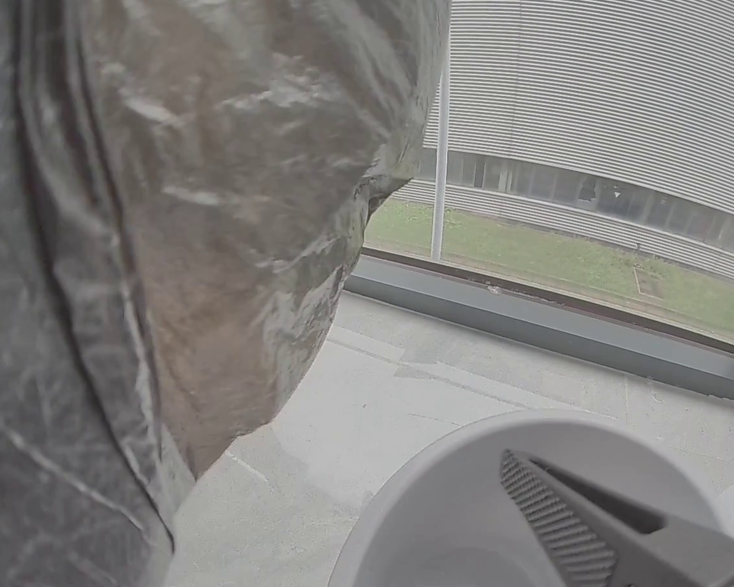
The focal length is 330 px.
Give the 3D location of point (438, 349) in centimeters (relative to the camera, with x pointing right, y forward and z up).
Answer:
(11.7, 53.7, -9.1)

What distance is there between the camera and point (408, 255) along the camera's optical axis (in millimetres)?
649

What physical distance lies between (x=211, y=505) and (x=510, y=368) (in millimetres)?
464

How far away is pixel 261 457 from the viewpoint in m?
0.398

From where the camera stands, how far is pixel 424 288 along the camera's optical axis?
0.588m

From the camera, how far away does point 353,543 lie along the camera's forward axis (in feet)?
0.438

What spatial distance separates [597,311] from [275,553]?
0.592m

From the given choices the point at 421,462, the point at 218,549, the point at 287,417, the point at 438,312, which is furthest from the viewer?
the point at 438,312

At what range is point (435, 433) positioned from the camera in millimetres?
423

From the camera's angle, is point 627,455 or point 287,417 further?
point 287,417

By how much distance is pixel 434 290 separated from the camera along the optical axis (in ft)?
1.905

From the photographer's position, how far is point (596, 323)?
495mm

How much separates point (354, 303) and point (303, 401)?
0.223 m

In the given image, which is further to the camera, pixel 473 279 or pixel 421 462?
pixel 473 279

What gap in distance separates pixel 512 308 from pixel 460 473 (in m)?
0.404

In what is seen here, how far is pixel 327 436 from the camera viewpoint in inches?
16.69

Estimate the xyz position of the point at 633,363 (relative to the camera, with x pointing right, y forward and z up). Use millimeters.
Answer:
(431, 454, -112)

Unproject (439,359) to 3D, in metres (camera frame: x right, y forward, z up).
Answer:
(0.116, 0.522, -0.104)

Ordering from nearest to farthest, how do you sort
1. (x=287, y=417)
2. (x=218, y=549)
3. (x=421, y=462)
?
1. (x=421, y=462)
2. (x=218, y=549)
3. (x=287, y=417)

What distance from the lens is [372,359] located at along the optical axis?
52.5cm

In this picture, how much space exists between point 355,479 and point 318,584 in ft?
0.426

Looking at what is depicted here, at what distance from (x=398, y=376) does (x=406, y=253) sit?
26.0 cm

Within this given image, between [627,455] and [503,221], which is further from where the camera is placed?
[503,221]
